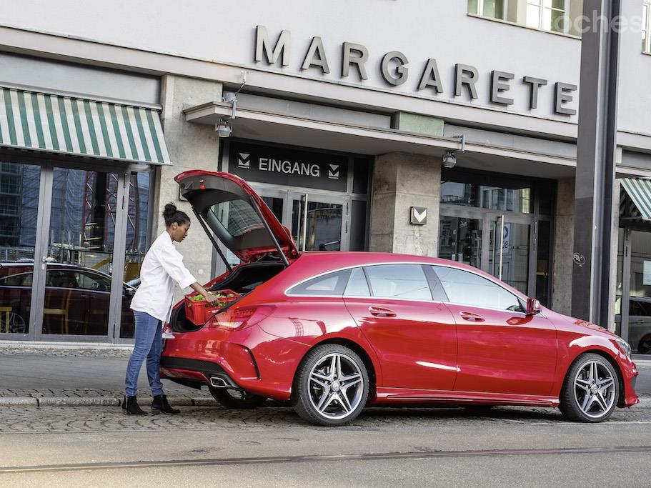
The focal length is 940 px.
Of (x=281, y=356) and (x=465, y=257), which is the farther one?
(x=465, y=257)

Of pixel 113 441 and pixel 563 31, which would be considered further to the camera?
pixel 563 31

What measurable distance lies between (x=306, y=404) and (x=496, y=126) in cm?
1028

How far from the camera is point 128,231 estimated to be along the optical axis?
46.8ft

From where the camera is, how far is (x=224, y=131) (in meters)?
13.8

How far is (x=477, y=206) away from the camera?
17.5 m

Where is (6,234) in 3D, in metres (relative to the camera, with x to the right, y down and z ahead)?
(-4.55, -0.13, 13.36)

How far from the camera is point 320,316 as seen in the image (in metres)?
7.89

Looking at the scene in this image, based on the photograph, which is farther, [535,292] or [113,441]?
[535,292]

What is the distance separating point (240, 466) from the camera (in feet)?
19.4

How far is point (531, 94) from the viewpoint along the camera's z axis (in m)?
17.2

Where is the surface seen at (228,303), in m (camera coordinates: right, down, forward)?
(-0.83, 0.51, 8.01)

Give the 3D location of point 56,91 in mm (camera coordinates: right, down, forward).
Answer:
(-3833, -2166, 13338)

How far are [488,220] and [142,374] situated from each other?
848cm

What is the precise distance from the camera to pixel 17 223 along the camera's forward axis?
13.4 meters

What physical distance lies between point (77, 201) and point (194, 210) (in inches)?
207

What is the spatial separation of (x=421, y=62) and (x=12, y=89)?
684 cm

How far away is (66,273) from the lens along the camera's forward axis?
542 inches

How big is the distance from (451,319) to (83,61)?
7.78 m

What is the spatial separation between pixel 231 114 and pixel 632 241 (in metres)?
9.29

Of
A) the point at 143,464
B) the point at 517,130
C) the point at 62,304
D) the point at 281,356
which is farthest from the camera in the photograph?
the point at 517,130

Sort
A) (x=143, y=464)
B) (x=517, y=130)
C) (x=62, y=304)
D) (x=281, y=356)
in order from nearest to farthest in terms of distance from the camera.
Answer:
(x=143, y=464) < (x=281, y=356) < (x=62, y=304) < (x=517, y=130)

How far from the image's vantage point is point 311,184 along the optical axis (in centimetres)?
1594
